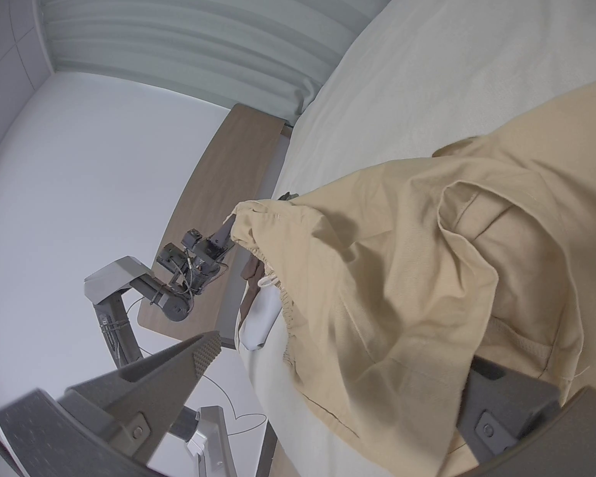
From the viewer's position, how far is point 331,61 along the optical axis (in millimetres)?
871

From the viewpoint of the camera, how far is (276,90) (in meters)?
1.09

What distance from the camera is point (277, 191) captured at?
98.7 cm

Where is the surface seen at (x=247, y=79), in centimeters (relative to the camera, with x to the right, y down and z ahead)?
(-33.2, -100.2, 104.0)

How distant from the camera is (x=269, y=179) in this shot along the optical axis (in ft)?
3.99

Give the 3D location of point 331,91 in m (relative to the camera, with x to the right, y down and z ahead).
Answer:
(0.138, -0.643, 0.738)

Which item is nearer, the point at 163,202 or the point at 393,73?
the point at 393,73

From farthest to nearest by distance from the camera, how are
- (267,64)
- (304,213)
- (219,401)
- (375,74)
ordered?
(267,64) > (219,401) > (375,74) > (304,213)

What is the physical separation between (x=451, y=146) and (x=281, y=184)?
2.885 feet

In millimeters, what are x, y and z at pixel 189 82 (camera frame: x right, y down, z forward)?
(-761, -1051, 1052)

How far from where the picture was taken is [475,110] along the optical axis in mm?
122

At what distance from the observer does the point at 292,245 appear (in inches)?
9.35

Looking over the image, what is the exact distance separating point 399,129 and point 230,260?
37.58 inches

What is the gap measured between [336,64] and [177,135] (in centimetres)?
108.2

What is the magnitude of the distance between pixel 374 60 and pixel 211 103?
1295 millimetres

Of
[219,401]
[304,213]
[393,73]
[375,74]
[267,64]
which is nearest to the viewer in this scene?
[304,213]

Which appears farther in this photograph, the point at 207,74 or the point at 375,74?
the point at 207,74

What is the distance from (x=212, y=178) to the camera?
3.577ft

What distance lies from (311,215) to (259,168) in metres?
1.11

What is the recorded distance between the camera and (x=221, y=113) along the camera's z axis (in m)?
1.25

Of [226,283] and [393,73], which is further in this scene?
[226,283]

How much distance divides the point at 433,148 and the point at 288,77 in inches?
49.27

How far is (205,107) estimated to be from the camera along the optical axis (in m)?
1.22
